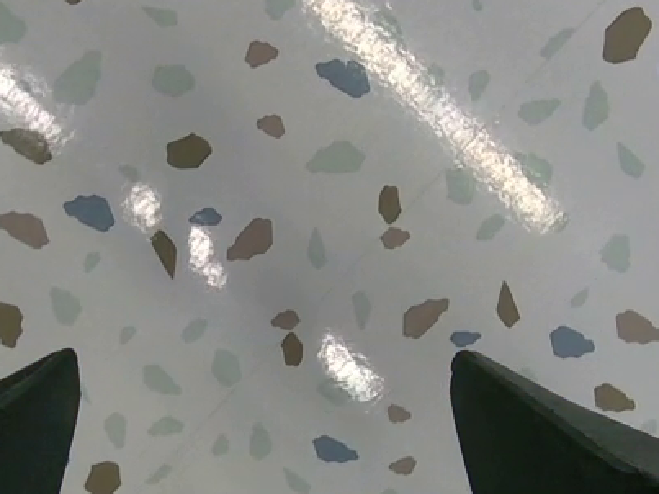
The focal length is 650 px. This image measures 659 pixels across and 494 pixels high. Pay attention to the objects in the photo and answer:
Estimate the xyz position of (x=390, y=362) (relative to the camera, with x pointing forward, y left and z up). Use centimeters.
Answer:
(25.5, -2.3, -4.6)

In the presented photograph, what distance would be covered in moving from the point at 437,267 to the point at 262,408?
8.8cm

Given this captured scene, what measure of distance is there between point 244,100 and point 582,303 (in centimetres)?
15.0

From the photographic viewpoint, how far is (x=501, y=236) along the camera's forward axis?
0.810ft

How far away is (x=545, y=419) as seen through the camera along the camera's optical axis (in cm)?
10.2

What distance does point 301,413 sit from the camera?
257 millimetres

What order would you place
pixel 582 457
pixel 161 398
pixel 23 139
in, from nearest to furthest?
1. pixel 582 457
2. pixel 23 139
3. pixel 161 398

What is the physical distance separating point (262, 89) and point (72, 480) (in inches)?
6.93

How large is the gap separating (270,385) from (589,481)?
0.18m

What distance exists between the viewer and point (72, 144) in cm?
22.4

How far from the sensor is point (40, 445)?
0.384ft

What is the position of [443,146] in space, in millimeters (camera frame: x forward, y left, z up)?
(237, -40, 35)

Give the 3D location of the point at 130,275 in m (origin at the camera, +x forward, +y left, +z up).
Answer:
(0.237, 0.075, -0.011)

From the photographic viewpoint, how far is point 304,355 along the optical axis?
25.1 cm

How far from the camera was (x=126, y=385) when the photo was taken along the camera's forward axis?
247mm

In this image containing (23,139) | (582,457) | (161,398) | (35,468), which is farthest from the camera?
(161,398)

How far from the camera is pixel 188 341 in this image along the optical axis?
24.5cm

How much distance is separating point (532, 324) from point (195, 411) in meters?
0.14

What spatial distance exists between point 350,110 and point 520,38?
0.205ft

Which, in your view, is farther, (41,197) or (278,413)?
(278,413)

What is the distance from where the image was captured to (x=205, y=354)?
24.7 centimetres

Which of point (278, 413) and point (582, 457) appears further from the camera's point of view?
point (278, 413)

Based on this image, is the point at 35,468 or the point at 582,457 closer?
the point at 582,457
